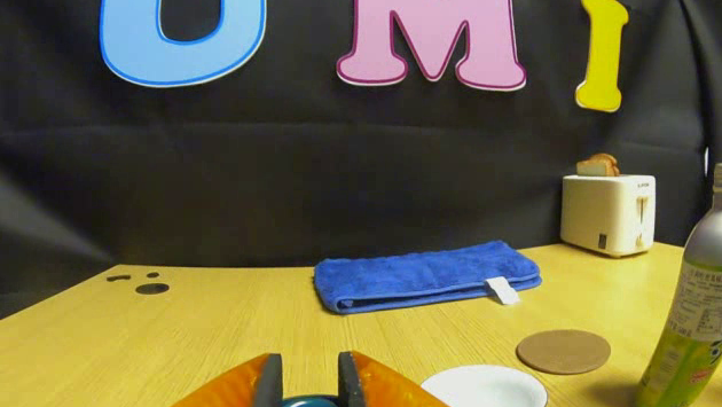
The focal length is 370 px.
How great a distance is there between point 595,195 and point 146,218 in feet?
2.818

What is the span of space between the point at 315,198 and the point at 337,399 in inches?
20.43

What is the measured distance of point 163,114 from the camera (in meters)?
0.513

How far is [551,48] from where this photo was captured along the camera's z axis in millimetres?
616

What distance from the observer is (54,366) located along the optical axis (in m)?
0.223

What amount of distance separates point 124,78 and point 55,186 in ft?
0.868

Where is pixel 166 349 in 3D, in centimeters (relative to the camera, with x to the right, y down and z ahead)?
(-19.5, 17.6, 31.5)

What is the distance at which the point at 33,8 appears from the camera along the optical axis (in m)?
0.363

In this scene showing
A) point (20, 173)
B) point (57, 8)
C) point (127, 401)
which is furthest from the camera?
point (20, 173)

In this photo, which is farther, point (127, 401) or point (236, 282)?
point (236, 282)

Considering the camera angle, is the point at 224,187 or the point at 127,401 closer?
the point at 127,401

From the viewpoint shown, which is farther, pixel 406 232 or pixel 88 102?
pixel 406 232

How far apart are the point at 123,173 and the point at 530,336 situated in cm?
65.3

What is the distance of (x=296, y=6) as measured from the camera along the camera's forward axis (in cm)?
50.1

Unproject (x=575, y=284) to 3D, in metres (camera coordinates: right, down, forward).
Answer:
(0.336, 0.143, 0.486)

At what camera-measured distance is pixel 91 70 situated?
1.466 ft

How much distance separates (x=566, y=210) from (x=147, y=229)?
0.868 metres

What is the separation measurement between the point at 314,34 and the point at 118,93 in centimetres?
34.2

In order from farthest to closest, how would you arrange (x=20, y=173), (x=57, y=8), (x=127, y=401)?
(x=20, y=173) > (x=57, y=8) > (x=127, y=401)

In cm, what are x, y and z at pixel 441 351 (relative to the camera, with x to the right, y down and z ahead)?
(8.6, 16.9, 33.9)

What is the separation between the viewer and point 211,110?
0.531 m

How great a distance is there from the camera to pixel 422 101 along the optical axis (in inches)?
23.82

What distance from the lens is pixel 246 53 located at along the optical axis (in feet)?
1.670
